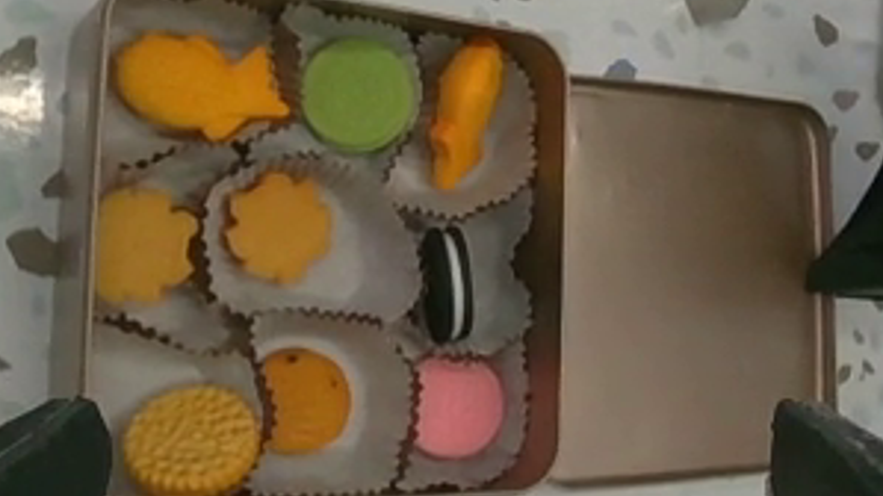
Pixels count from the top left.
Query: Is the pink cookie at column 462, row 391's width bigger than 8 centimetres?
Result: nope
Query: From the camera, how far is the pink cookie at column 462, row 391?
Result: 46.8 centimetres
